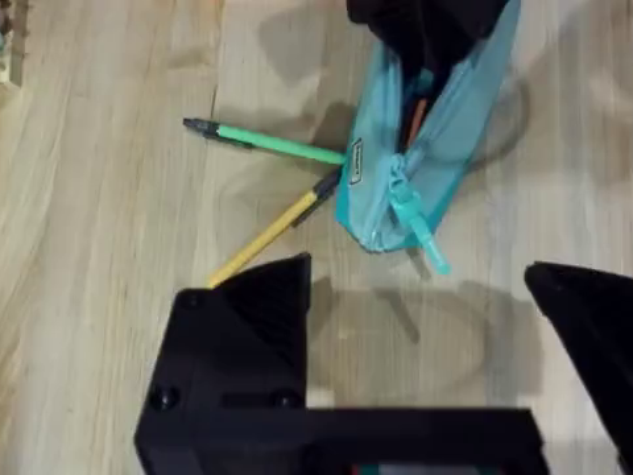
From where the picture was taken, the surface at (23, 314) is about 16 inches away.
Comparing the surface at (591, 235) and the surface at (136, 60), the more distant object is the surface at (136, 60).
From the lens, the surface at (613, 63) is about 15 inches away.
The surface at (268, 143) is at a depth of 16 inches.
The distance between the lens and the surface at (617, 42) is 15 inches.
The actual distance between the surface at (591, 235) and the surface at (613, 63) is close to 6 inches.
